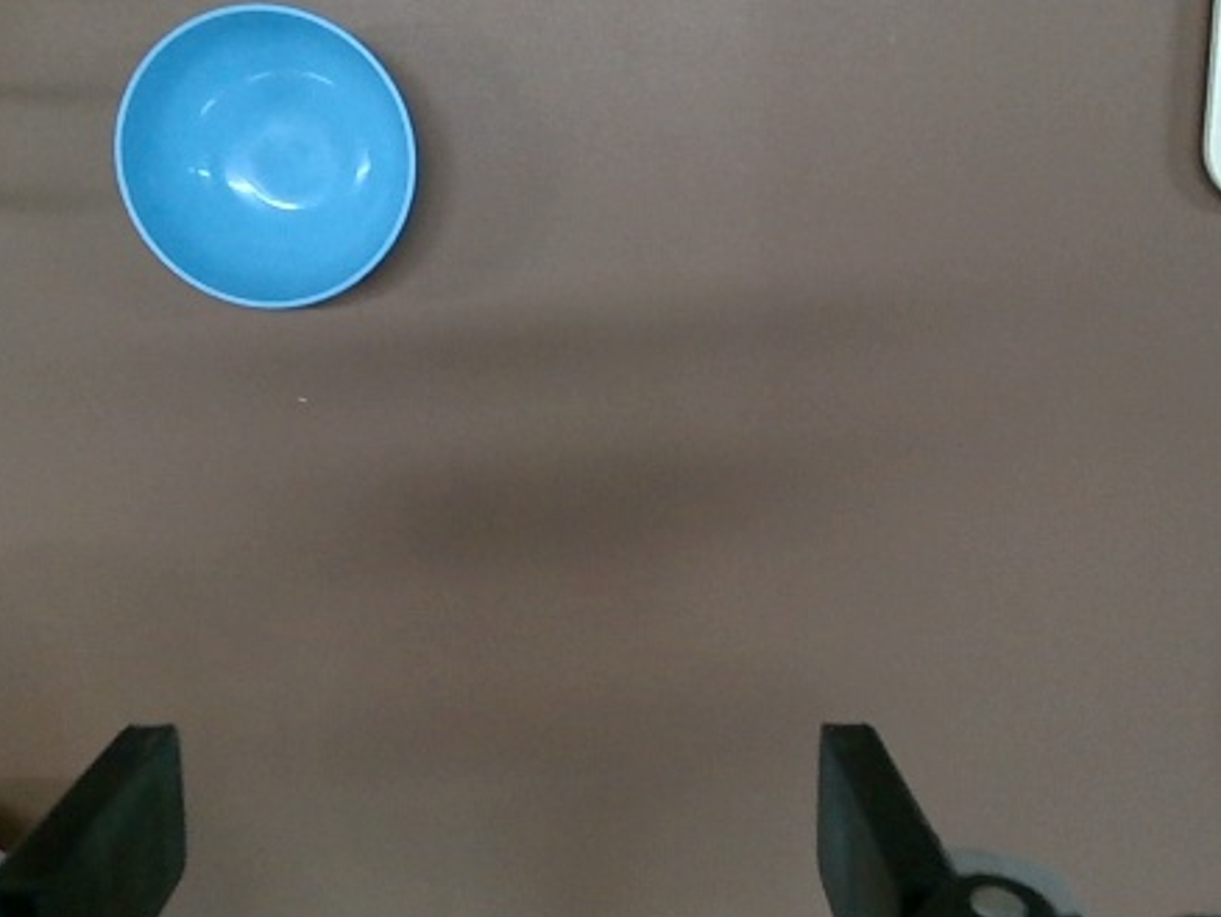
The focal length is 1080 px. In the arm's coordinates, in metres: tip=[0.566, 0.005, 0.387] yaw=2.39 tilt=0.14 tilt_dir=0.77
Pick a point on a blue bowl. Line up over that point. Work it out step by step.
Blue bowl: pixel (263, 126)
Spot straight below the gripper: (556, 286)
Gap right in the image ≈ -0.137 m
Gap up in the image ≈ 0.082 m
Image right, in the arm's axes = (cos(yaw), sin(yaw)) = (cos(2.39), sin(2.39)) = (-0.731, 0.683)
Image up, in the arm's axes = (-sin(yaw), cos(yaw)) = (-0.683, -0.731)
Move = gap right × image right + gap up × image up = -0.137 × (-0.731, 0.683) + 0.082 × (-0.683, -0.731) = (0.044, -0.154) m
Target = tip + move = (0.566, 0.005) + (0.044, -0.154) = (0.610, -0.149) m
Length of the move = √(0.044² + (-0.154)²) = 0.160 m
Already lined up (within 0.02 m)? 0.160 ≥ 0.02, so no
